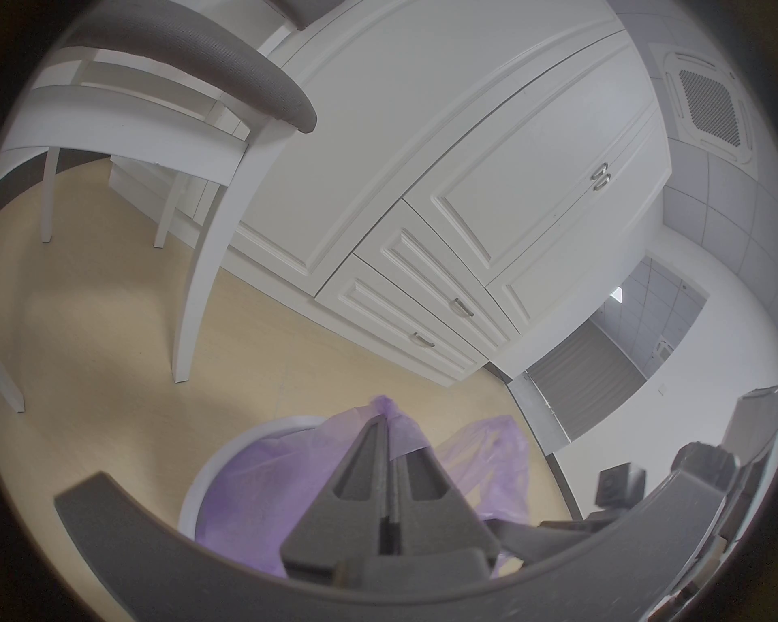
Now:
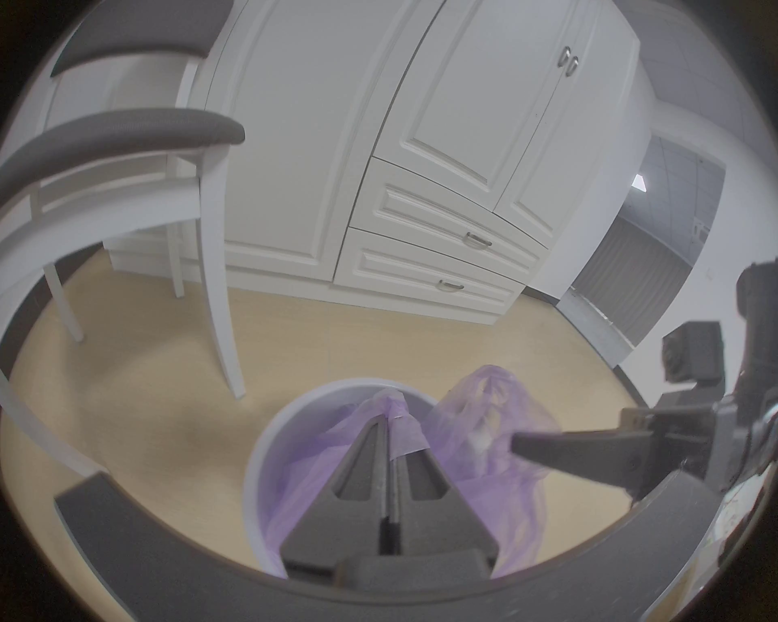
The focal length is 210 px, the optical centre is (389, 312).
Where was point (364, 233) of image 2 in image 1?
[364, 265]
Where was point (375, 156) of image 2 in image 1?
[404, 199]
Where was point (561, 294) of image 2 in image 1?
[514, 375]
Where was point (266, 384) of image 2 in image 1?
[211, 378]
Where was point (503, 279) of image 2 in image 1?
[471, 349]
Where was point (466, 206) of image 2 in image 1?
[464, 275]
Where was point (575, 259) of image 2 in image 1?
[538, 347]
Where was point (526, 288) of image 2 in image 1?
[489, 363]
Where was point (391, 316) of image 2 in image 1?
[356, 350]
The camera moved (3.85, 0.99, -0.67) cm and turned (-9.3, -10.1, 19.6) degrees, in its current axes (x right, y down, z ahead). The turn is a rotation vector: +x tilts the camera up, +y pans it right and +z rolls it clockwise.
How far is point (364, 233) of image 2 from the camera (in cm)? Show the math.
Same point in image 1: (364, 265)
Lens distortion: small
With the camera's turn undone = (364, 265) rotated by (9.3, 10.1, -19.6) degrees = (379, 234)
Parallax in x = 379 - 364 = 15 px
Pixels from centre = 379 - 389 = -10 px
Depth = (focal length * move right - pixels from centre * move ahead) / parallax = (210 * 3.85 - (-10) * (-0.67)) / 15 = (808.5 - 6.7) / 15 = 801.8 / 15 = 53.5 cm
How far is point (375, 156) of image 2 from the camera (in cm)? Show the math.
Same point in image 1: (404, 199)
Lens distortion: too large to triangulate
Depth: about 41.5 cm
